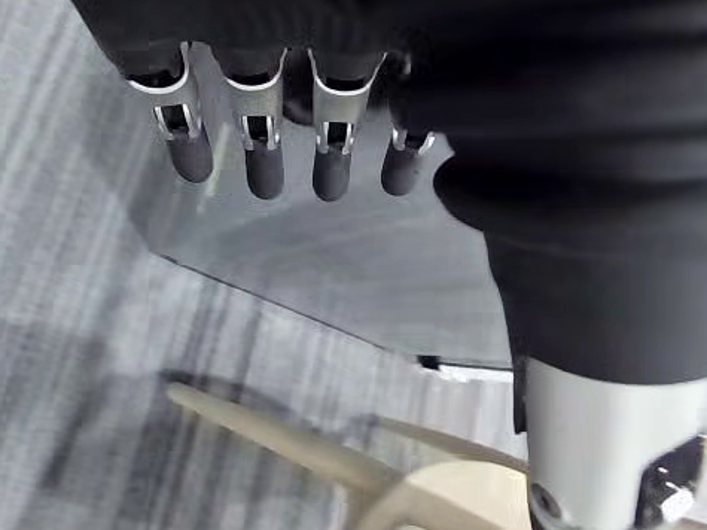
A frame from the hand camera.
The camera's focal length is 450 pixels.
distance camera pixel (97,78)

0.557 m

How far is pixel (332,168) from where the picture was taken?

0.159 m

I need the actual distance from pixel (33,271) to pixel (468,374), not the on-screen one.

0.752 m

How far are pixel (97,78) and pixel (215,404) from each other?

0.432 m

